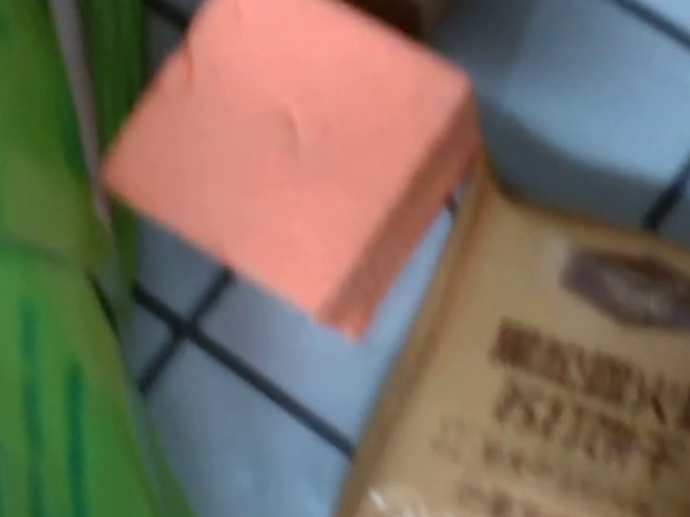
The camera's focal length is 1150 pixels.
Operator: distance camera the spot at <438, 133>
Answer in m. A rough figure will do. Number only.
Robot: 0.15
Operator: Camera distance of the spot at <194, 421>? Answer in m. A rough figure will do. Number only.
Robot: 0.18
Operator: distance camera the spot at <112, 453>
Answer in m. A rough figure will do. Number only.
Robot: 0.13
Operator: How much is the distance from the spot at <220, 410> to the spot at <438, 133>? Answer in m. A rough figure will do. Number only.
Robot: 0.06
Operator: depth from camera for the spot at <215, 307>
Answer in m. A rough figure will do. Number only.
Robot: 0.18
